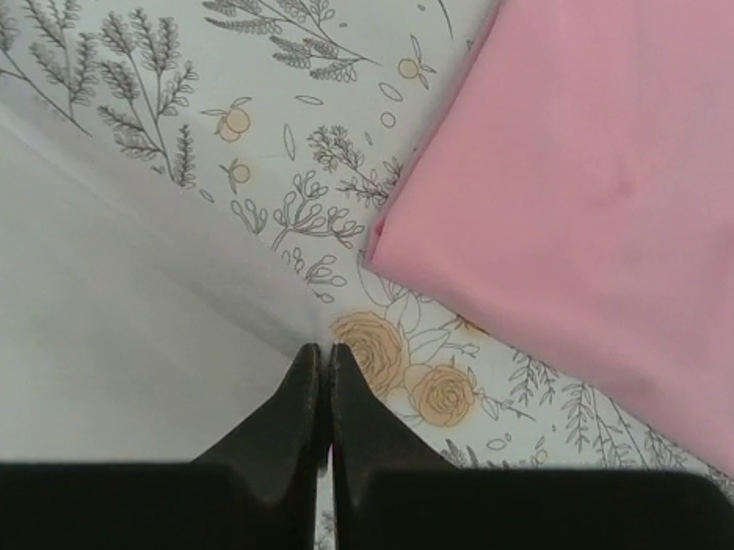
Need depth of the white cloth at <18, 259> from the camera.
~0.217 metres
Could you estimate how far the folded pale pink t-shirt at <645, 163> is from the camera?
~0.264 metres
At what distance from the camera does the spot at <132, 240> appear?
~0.228 metres
Estimate, in the real 3D scene, the distance from the folded pale pink t-shirt at <645, 163> to the white cloth at <18, 259>.
~0.252 metres
Need depth of the spot at <719, 317> from the camera.
~0.272 metres
